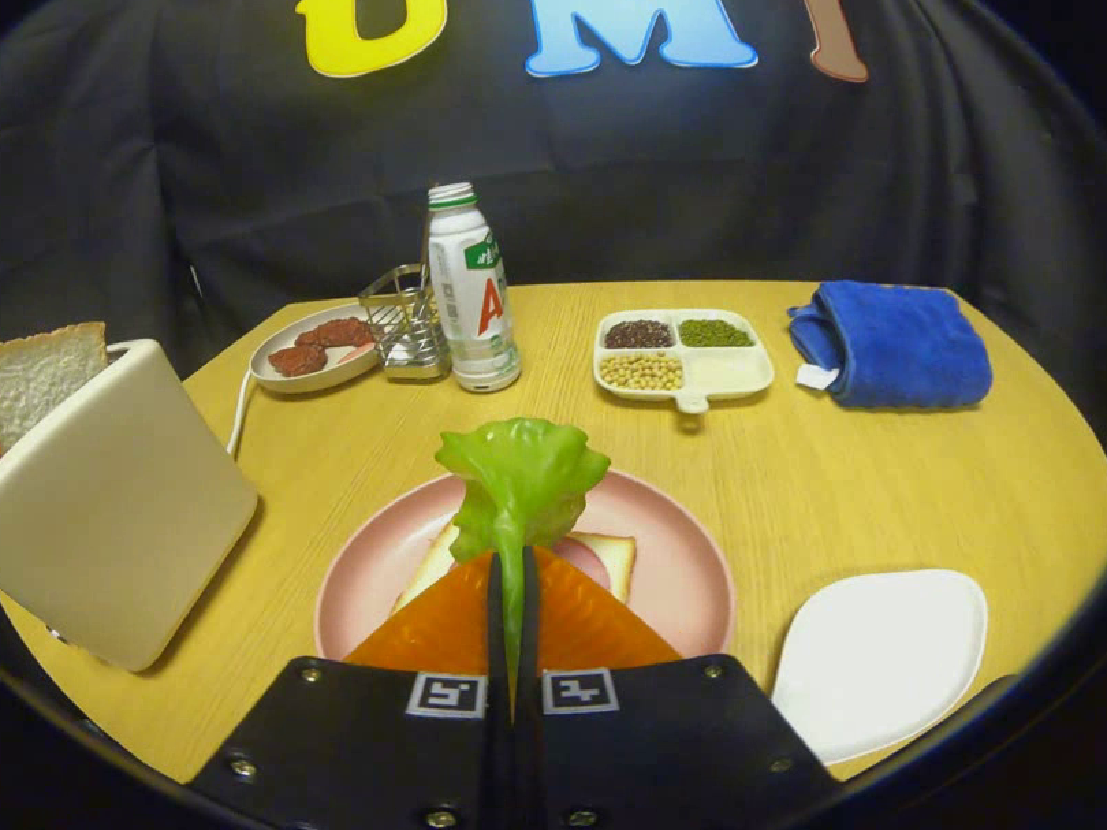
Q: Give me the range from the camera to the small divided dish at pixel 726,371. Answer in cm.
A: 35.1
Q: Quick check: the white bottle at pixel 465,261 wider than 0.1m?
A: no
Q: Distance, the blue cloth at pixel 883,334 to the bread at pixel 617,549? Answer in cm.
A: 30.3
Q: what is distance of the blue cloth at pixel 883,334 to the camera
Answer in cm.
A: 27.9
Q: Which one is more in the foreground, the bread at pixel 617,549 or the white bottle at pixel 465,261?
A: bread
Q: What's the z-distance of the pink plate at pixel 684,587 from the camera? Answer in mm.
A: 187
